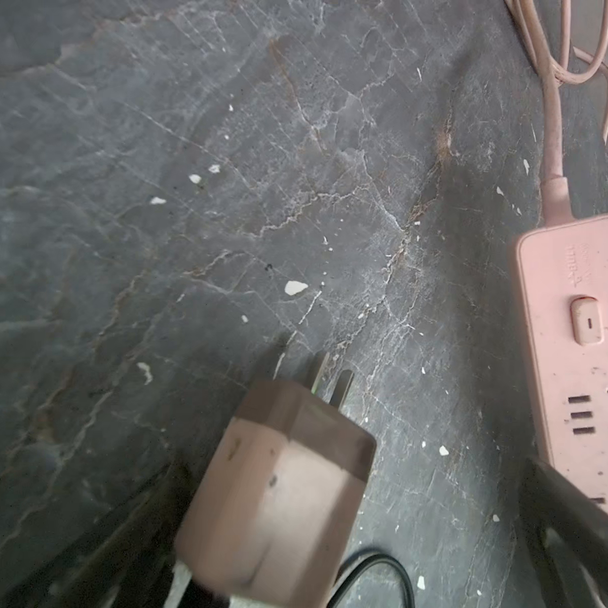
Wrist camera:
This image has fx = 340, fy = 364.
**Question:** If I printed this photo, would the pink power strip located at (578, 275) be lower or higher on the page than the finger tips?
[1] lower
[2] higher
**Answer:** 2

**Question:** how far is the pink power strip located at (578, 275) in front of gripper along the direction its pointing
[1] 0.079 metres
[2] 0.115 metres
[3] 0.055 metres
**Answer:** 3

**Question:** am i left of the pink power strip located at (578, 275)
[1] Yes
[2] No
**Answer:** 1

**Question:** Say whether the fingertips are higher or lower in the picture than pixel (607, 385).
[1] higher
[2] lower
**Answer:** 2

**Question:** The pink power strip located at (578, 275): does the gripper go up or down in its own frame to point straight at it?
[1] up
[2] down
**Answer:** 1

